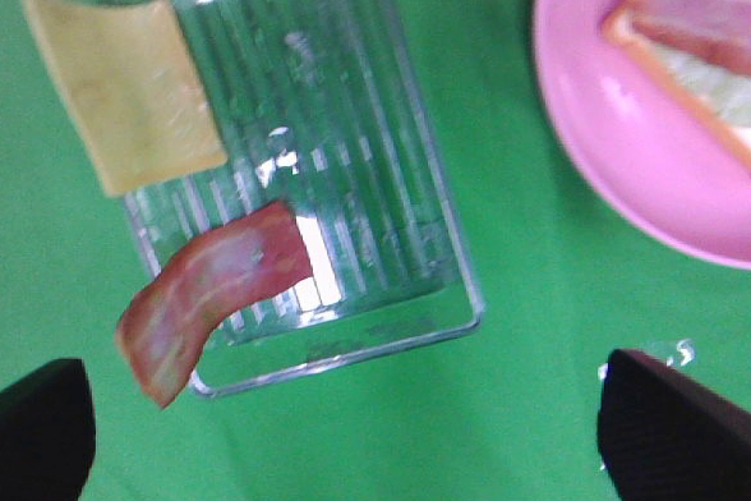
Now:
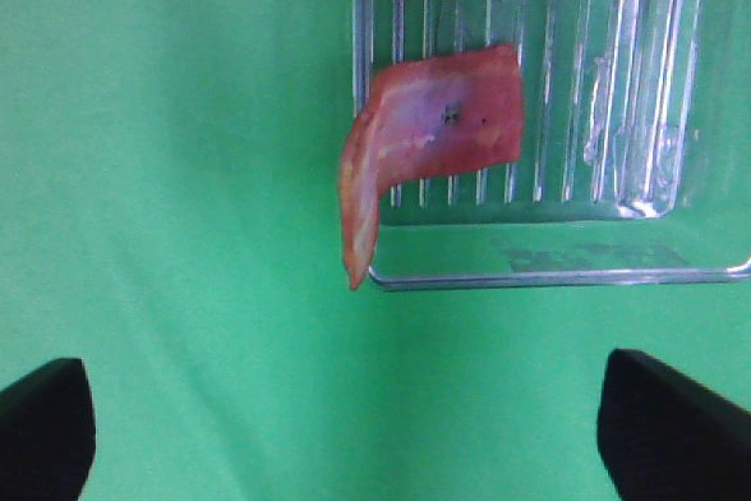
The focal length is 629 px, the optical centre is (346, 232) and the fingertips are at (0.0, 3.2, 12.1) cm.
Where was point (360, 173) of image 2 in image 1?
[145, 331]
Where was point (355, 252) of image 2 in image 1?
[155, 383]
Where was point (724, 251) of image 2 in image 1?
[458, 313]
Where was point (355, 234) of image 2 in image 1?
[152, 371]
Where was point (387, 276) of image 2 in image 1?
[216, 387]
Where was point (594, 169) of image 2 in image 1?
[376, 267]
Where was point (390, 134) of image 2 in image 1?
[210, 283]
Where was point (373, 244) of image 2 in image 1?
[190, 369]
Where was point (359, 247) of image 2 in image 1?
[162, 378]
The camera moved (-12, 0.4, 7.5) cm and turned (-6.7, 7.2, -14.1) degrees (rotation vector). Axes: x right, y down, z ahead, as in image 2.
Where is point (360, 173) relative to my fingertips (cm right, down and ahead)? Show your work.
Same point in image 1: (145, 331)
Lens distortion: small
With the camera's turn undone = (145, 331) rotated by (6.7, -7.2, 14.1) degrees = (46, 196)
Shift in x = 46 − 360 = -314 px
Pixels from centre = 46 − 346 = -300 px
Depth = (focal length × move right − pixels from centre × move ahead) / shift = (629 × (-12) − (-300) × 7.5) / (-314) = (-7548 − (-2250)) / (-314) = -5298 / (-314) = 16.9 cm
Right of the camera = (x − centre x) × depth / focal length = (360 − 346) × 16.9 / 629 = 0.4 cm
Down from the camera = (y − centre y) × depth / focal length = (173 − 232) × 16.9 / 629 = -1.6 cm
From the fingertips = (right, down, depth) − fingertips = (0.4, -1.6, 16.9) − (0.0, 3.2, 12.1) = (0.4, -4.8, 4.8) cm
Would closing now pinch that exact spot? no
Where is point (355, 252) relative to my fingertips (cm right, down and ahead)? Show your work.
Same point in image 1: (155, 383)
Lens distortion: small
With the camera's turn undone = (155, 383) rotated by (6.7, -7.2, 14.1) degrees = (46, 251)
Shift in x = 46 − 355 = -309 px
Pixels from centre = 46 − 346 = -300 px
Depth = (focal length × move right − pixels from centre × move ahead) / shift = (629 × (-12) − (-300) × 7.5) / (-309) = (-7548 − (-2250)) / (-309) = -5298 / (-309) = 17.1 cm
Right of the camera = (x − centre x) × depth / focal length = (355 − 346) × 17.1 / 629 = 0.2 cm
Down from the camera = (y − centre y) × depth / focal length = (252 − 232) × 17.1 / 629 = 0.5 cm
From the fingertips = (right, down, depth) − fingertips = (0.2, 0.5, 17.1) − (0.0, 3.2, 12.1) = (0.2, -2.7, 5.0) cm
Would closing now pinch that exact spot? no
